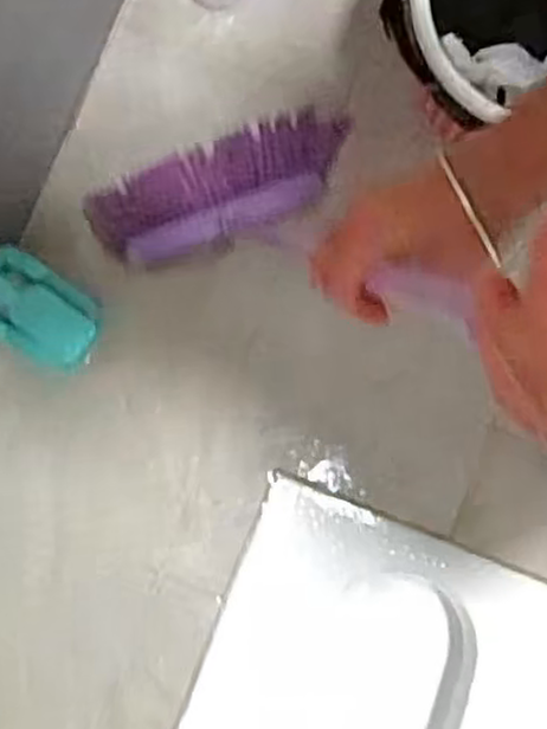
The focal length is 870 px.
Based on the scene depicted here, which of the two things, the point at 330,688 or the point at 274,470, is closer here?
the point at 274,470

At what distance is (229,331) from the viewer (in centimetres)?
107.6

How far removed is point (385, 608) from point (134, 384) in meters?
0.489

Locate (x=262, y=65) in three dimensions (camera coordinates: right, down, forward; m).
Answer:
(-0.014, -0.376, 1.078)

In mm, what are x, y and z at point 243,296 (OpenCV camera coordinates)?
(-38, -85, 1079)

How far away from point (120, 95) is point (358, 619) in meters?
0.786

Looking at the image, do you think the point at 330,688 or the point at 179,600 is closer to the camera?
the point at 179,600

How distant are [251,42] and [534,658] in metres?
0.840

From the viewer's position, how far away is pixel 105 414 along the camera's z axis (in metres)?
1.024

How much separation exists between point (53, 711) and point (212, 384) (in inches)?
16.81

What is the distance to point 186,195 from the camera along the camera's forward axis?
1.042 m

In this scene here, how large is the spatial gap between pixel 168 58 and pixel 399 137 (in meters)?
0.304

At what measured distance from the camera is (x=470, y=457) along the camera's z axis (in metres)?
1.112

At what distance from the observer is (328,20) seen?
1.084m

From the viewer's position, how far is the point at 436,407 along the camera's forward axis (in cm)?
112.1

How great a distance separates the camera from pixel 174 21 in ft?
3.507

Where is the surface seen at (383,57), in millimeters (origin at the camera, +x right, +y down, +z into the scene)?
(137, -386, 1080)

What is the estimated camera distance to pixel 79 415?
1.020 m

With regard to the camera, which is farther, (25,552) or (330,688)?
(330,688)

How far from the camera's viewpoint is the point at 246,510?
1.051 m

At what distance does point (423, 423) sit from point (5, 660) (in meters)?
0.584
